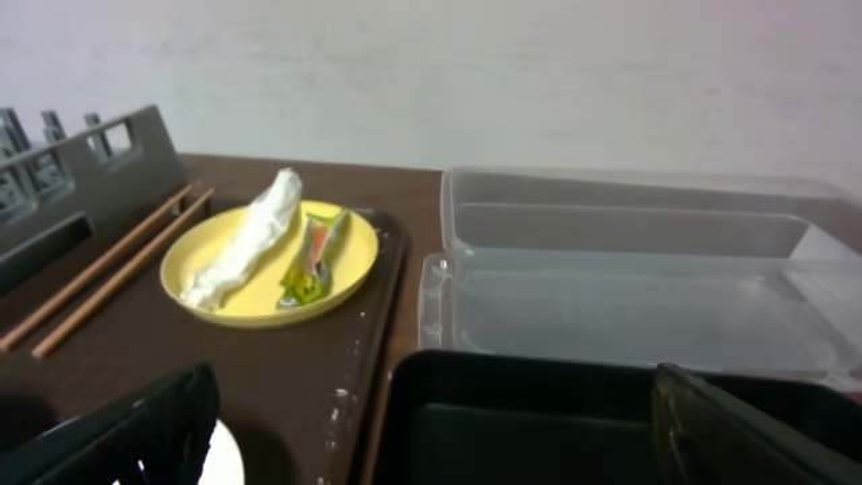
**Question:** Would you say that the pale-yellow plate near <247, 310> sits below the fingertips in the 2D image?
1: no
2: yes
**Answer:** 1

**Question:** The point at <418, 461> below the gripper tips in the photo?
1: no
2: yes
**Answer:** 2

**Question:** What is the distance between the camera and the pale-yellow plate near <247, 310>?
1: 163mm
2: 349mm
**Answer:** 2

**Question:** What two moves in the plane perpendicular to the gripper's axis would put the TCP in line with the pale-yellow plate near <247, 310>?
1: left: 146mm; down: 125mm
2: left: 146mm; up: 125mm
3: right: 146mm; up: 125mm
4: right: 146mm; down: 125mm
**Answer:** 1

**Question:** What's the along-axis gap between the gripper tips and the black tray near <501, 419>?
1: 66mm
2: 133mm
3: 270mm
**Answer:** 2

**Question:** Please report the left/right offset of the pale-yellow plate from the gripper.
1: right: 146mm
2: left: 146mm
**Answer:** 2

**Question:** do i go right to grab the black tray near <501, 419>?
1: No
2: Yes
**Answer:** 2

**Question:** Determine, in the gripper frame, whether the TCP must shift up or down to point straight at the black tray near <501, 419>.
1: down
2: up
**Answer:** 1

